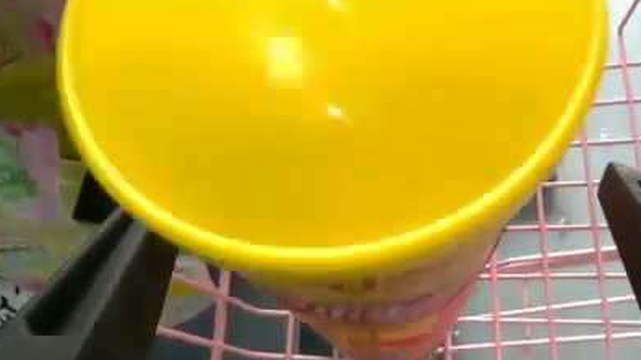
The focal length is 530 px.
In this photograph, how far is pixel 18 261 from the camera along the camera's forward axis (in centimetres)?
33.5

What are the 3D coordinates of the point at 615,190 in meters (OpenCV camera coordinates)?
(0.064, 0.002, 0.111)

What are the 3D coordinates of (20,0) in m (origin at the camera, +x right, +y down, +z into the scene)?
(-0.158, -0.095, 0.292)

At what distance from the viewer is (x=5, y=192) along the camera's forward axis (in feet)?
0.837

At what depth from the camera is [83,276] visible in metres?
0.090

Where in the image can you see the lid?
(320, 70)

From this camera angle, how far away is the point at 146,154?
6.4 cm

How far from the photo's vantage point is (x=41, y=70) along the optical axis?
0.319 meters

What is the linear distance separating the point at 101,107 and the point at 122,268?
1.42 inches

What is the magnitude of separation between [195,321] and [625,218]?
34.3 centimetres

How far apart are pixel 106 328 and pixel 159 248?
0.024 metres

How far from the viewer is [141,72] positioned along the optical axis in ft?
0.228

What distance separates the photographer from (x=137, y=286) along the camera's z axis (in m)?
0.095

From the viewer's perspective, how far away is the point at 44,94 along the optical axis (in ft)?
1.081
